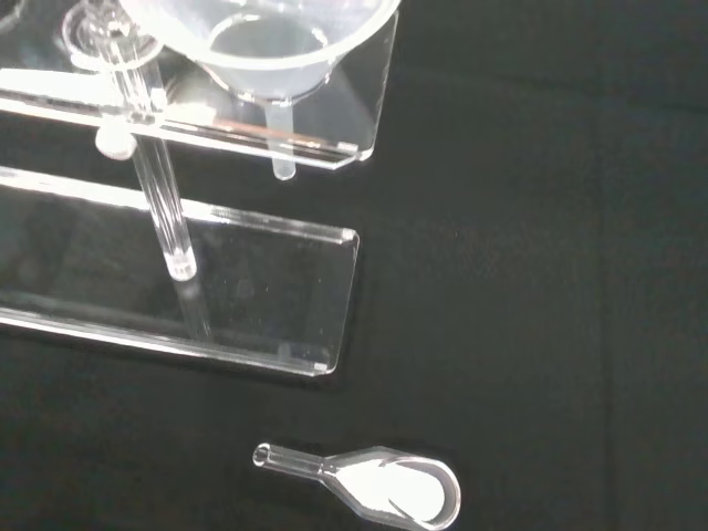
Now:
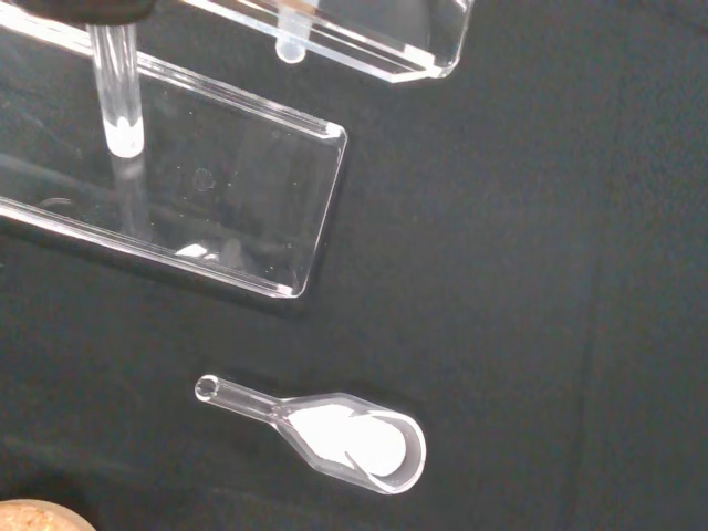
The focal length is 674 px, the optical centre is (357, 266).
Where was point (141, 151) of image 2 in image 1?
[195, 273]
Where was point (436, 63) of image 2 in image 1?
[359, 150]
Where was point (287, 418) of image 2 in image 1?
[333, 475]
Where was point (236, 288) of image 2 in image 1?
[279, 371]
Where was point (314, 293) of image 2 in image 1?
[346, 368]
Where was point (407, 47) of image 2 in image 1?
[340, 143]
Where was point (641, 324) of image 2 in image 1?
[651, 361]
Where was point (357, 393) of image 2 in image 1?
[392, 445]
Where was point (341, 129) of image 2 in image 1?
[353, 233]
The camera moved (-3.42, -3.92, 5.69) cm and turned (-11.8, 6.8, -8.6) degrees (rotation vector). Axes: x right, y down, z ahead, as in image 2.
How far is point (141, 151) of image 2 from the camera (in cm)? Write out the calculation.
Match in image 1: (195, 273)
Lens distortion: small
With the camera's turn undone = (195, 273) rotated by (11.8, -6.8, 8.6) degrees = (114, 98)
Parallax in y = 98 - 151 = -53 px
Pixels from centre = 98 - 266 = -168 px
Depth = (focal length * move down - pixels from centre * move ahead) / parallax = (674 * (-3.92) - (-168) * 5.69) / (-53) = (-2642.08 - (-955.92)) / (-53) = -1686.16 / (-53) = 31.8 cm
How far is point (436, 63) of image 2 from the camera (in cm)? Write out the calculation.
Match in image 1: (359, 150)
Lens distortion: small
With the camera's turn undone = (359, 150) rotated by (11.8, -6.8, 8.6) degrees = (306, -6)
Parallax in x = 306 - 436 = -130 px
Pixels from centre = 306 - 357 = -51 px
Depth = (focal length * move right - pixels from centre * move ahead) / parallax = (674 * (-3.42) - (-51) * 5.69) / (-130) = (-2305.08 - (-290.19)) / (-130) = -2014.89 / (-130) = 15.5 cm
